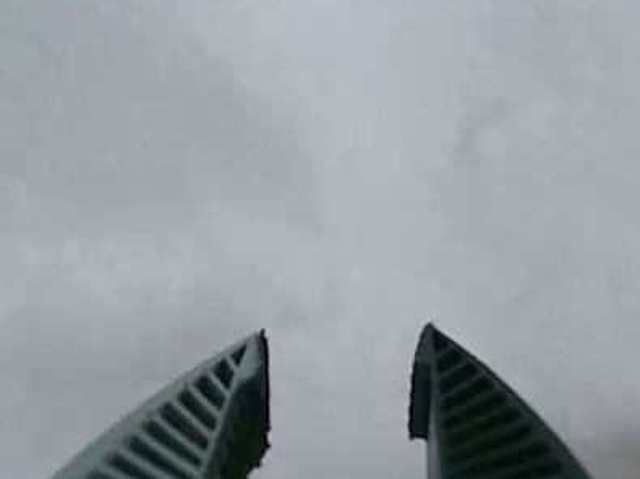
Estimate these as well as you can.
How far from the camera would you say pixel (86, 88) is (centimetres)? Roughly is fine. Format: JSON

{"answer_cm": 14}

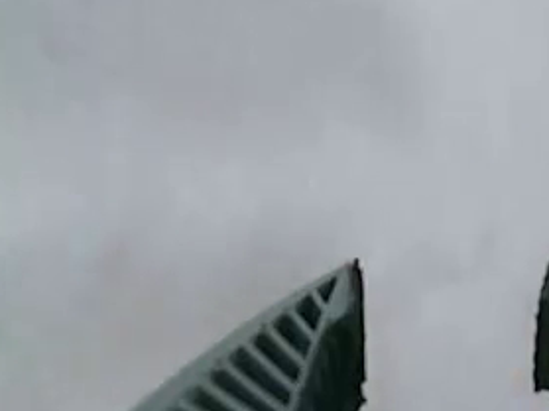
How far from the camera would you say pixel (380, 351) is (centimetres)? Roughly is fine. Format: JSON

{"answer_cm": 16}

